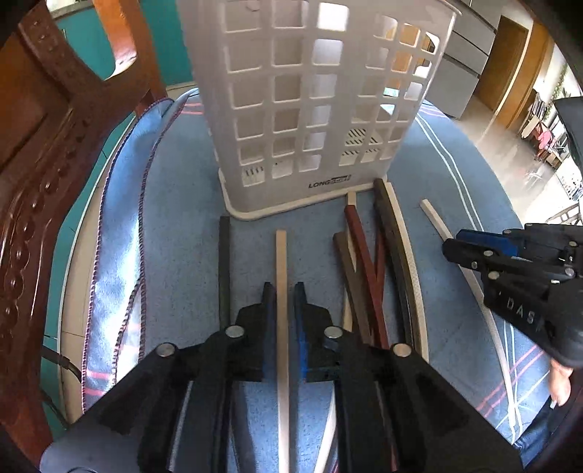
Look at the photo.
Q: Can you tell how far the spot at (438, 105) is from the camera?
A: About 1.190 metres.
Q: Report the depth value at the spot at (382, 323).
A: About 0.113 metres.
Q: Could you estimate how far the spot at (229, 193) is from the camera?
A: About 0.143 metres.
